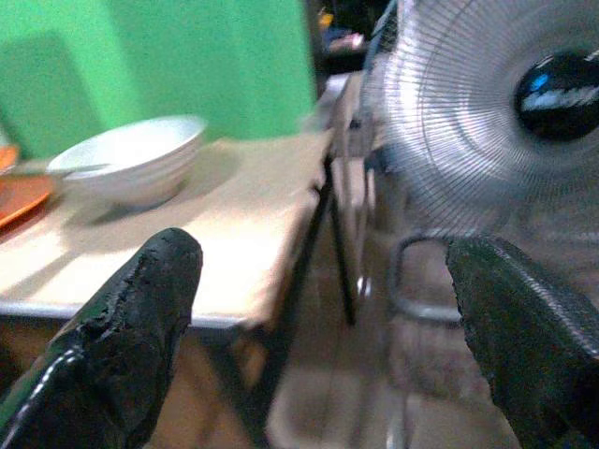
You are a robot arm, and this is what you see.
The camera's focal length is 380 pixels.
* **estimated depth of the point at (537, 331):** 2.6 inches
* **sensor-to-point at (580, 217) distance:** 16.2 inches
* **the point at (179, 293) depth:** 3.3 inches
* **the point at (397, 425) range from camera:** 29.2 inches
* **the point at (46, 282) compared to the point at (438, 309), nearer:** the point at (46, 282)
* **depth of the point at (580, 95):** 13.5 inches
